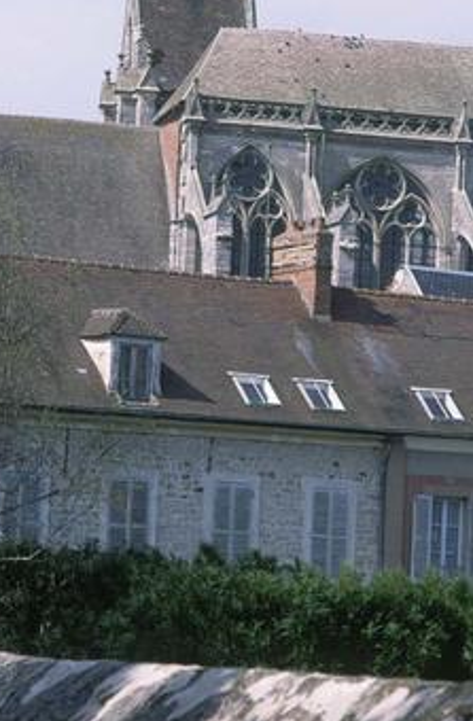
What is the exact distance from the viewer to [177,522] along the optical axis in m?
49.0

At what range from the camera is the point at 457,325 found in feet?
186

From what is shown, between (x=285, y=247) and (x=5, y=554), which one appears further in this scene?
(x=285, y=247)

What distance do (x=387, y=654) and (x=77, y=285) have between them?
15431mm

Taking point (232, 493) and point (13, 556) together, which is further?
point (232, 493)

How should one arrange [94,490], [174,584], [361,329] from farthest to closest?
[361,329], [94,490], [174,584]

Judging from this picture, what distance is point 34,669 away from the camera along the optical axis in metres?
7.41

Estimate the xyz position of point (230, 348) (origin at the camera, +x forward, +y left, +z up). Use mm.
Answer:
(52181, 122, 224)

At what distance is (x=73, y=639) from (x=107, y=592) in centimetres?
105

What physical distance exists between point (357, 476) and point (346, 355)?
3763mm

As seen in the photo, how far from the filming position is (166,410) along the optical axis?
161 ft

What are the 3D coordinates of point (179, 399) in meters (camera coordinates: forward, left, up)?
(49.58, 1.05, -0.72)

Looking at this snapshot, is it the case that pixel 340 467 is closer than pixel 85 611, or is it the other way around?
pixel 85 611

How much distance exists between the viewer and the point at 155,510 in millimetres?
48737

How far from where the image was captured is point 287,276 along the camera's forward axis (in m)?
56.6

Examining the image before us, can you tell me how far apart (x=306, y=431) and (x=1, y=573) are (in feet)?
39.6

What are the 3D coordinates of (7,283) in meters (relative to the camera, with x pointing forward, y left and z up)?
(41.35, 3.49, 1.18)

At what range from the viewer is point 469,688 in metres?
4.85

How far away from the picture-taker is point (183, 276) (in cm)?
5542

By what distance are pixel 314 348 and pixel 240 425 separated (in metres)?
4.41

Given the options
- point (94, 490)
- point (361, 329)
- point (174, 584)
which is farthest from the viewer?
point (361, 329)

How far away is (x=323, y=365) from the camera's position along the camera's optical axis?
172ft

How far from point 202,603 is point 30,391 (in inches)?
281
